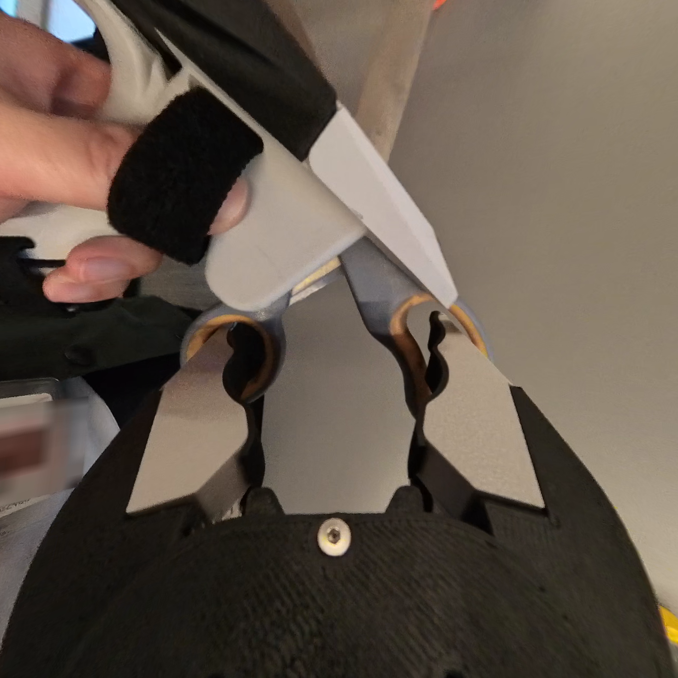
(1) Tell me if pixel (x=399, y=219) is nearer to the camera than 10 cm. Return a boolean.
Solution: True
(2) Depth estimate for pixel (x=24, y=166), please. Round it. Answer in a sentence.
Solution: The distance between the lens and pixel (x=24, y=166) is 6 cm.
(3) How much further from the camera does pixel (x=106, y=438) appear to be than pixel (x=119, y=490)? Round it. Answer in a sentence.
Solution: In this image, pixel (x=106, y=438) is behind pixel (x=119, y=490) by roughly 18 cm.
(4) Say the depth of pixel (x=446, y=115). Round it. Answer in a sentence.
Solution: Relative to the camera, pixel (x=446, y=115) sits at a depth of 27 cm.
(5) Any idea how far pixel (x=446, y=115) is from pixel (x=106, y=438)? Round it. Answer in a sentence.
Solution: The straight-line distance between pixel (x=446, y=115) and pixel (x=106, y=438) is 42 cm.
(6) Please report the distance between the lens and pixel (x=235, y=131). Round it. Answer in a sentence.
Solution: Pixel (x=235, y=131) appears at a camera distance of 7 cm.
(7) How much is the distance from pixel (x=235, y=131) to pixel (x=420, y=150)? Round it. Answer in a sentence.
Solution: Pixel (x=235, y=131) and pixel (x=420, y=150) are 26 cm apart.
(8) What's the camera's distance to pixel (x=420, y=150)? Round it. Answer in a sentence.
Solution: Pixel (x=420, y=150) sits 27 cm from the camera.
